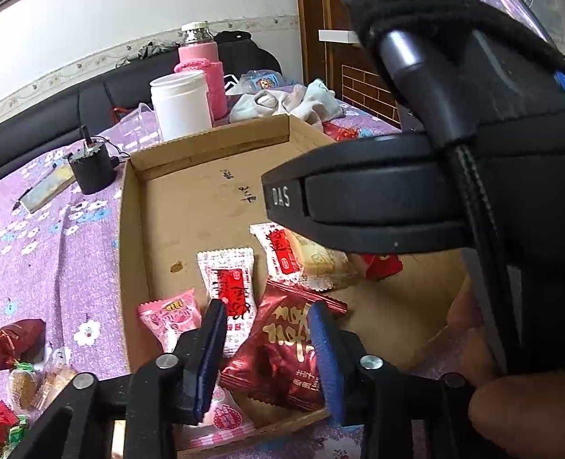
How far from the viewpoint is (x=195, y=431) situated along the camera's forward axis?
4.48 inches

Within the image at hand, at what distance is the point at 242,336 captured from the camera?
156 millimetres

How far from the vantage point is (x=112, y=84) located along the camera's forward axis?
1079mm

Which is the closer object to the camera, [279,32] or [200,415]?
[200,415]

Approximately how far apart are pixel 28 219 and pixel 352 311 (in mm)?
433

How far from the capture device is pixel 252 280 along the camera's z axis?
0.608 feet

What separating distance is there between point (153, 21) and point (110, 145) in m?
1.360

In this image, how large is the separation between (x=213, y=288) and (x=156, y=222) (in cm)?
11.7

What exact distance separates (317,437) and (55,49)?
6.015 feet

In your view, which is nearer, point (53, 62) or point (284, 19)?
point (53, 62)

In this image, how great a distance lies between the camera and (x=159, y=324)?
0.146m

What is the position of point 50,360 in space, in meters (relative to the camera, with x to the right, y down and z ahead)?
(-0.169, 0.097, 0.142)

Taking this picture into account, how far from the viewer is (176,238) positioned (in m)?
0.233

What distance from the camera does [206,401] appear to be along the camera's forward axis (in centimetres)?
6.7

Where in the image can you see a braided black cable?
[477, 208]

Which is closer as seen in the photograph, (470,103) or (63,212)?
(470,103)

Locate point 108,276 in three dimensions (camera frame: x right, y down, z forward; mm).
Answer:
(-146, 40, 206)

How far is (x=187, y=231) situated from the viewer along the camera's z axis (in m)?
0.239
